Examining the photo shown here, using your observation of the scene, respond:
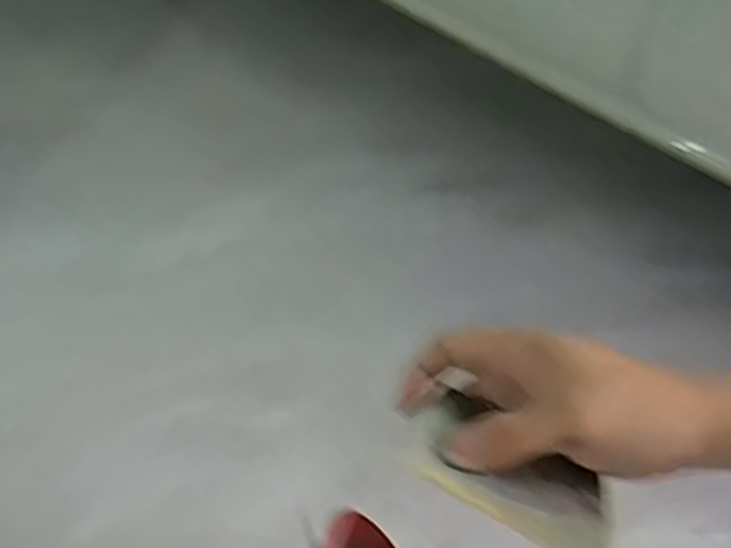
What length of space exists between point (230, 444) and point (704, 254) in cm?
110.1

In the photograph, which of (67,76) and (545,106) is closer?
(545,106)

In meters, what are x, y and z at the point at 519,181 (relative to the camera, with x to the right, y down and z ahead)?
(0.361, -0.220, 1.888)

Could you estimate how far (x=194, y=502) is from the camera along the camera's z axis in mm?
1637

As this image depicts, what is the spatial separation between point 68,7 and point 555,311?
1.543 meters

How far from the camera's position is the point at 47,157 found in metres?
2.058

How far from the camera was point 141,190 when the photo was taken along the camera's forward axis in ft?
6.827

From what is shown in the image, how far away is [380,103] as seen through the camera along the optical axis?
1.952 m

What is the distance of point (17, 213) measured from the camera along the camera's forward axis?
78.84 inches

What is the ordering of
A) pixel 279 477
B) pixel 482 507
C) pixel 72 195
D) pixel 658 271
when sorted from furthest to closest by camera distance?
pixel 72 195 → pixel 658 271 → pixel 279 477 → pixel 482 507

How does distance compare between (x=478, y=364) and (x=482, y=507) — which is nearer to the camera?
(x=482, y=507)

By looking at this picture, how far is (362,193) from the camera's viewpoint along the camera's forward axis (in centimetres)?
201.6

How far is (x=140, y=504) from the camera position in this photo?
5.371 ft

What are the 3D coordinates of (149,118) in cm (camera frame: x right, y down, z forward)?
(-57.6, -41.4, 210.5)

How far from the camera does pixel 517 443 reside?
0.353 m

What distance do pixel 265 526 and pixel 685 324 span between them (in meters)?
1.034

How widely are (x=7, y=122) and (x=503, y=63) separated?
1.282 metres

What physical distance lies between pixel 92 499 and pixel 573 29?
1.379m

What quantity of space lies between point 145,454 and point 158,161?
0.802 metres

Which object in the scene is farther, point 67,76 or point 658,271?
point 67,76

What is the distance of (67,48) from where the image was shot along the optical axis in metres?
2.150

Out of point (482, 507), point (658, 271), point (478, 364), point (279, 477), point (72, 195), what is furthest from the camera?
point (72, 195)

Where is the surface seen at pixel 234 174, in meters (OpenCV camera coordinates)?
(-0.342, -0.258, 2.062)
